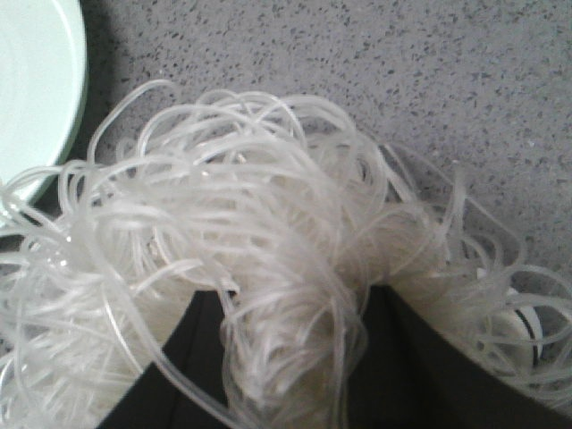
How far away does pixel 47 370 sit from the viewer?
0.131 metres

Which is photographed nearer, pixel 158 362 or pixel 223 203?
pixel 158 362

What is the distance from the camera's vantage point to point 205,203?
124mm

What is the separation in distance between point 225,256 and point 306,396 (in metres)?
0.041

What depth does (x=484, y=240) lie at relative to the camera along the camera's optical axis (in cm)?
18.7

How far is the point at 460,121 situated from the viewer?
19.6 centimetres

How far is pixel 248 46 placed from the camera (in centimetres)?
20.2

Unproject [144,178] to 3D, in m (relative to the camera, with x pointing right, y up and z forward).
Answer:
(-0.041, 0.008, 0.132)

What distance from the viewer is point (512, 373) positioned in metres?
0.154

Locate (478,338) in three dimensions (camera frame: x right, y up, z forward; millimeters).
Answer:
(66, -45, 149)

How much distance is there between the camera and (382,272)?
126 millimetres

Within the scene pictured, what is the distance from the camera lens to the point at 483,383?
7.1 cm

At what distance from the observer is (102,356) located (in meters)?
0.124

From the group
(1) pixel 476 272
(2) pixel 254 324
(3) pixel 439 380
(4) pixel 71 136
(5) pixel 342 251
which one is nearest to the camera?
(3) pixel 439 380

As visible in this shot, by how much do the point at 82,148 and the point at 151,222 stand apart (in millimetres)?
94

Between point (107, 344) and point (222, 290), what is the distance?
4.1 cm

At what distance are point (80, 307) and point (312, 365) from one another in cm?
7.3

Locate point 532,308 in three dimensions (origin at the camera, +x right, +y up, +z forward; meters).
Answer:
(0.094, -0.039, 0.167)

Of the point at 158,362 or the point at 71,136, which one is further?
the point at 71,136

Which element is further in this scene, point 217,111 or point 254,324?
point 217,111

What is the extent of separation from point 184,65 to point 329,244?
12.2cm

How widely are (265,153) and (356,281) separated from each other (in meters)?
0.048

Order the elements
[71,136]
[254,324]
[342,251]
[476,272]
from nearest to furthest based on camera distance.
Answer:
[254,324] < [342,251] < [476,272] < [71,136]
